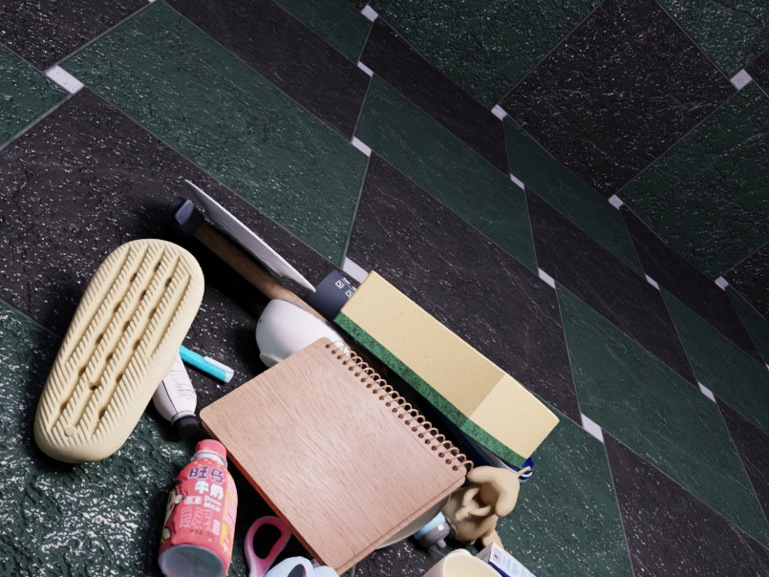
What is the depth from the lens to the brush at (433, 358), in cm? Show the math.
Opposite edges: (352, 294), (538, 445)
Real size parallel to the image plane ≈ 28.5 cm
Size in pixels = √((538 - 352)² + (445 - 294)²) = 240 px
Focal length ≈ 880 px
Depth = focal length · real size / size in pixels = 880 · 28.5 / 240 = 104.5 cm
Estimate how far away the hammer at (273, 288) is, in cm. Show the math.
Opposite edges: (174, 199), (380, 375)
Real size parallel to the image plane ≈ 32.4 cm
Size in pixels = √((380 - 174)² + (375 - 199)²) = 271 px
Depth = focal length · real size / size in pixels = 880 · 32.4 / 271 = 105.2 cm
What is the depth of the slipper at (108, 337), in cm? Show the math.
Opposite edges: (168, 241), (68, 462)
Real size parallel to the image plane ≈ 22.6 cm
Size in pixels = √((168 - 68)² + (462 - 241)²) = 243 px
Depth = focal length · real size / size in pixels = 880 · 22.6 / 243 = 81.8 cm
